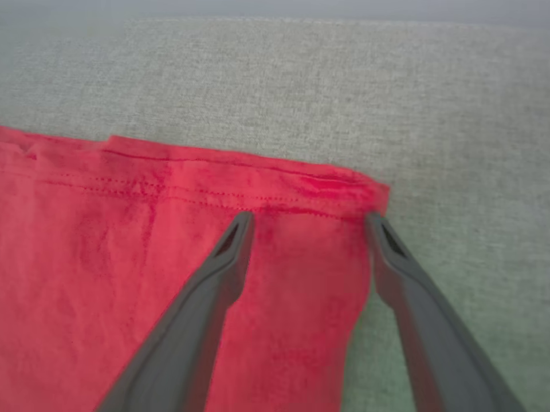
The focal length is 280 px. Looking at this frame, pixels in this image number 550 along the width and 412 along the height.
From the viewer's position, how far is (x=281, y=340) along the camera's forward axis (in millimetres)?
113

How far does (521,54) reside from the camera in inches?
4.78

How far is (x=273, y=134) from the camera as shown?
142 millimetres

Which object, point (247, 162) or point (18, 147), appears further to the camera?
point (18, 147)

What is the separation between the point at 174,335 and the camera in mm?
66

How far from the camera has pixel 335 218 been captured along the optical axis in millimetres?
118

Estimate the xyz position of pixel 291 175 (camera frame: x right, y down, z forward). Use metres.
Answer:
(0.008, -0.014, 0.127)

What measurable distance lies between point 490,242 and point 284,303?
0.088 metres

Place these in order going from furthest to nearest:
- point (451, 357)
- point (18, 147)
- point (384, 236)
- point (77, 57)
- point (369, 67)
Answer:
point (77, 57)
point (18, 147)
point (369, 67)
point (384, 236)
point (451, 357)

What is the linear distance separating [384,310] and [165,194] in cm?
11.1

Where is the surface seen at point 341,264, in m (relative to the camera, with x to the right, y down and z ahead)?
(0.027, 0.024, 0.113)

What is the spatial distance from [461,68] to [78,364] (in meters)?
0.227

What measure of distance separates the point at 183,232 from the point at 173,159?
1.51 inches

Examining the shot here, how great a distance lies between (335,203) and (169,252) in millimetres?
78

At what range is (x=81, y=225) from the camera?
147mm

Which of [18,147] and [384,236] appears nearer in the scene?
[384,236]

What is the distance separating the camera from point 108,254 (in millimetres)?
140

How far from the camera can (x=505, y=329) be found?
3.82 inches

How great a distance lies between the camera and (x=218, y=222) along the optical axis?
129mm

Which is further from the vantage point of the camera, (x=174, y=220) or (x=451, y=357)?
(x=174, y=220)

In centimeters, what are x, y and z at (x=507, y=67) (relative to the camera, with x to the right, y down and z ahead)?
(11.3, -6.8, 12.1)

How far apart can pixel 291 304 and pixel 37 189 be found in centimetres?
14.8

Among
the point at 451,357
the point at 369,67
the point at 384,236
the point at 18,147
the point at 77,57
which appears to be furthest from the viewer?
the point at 77,57
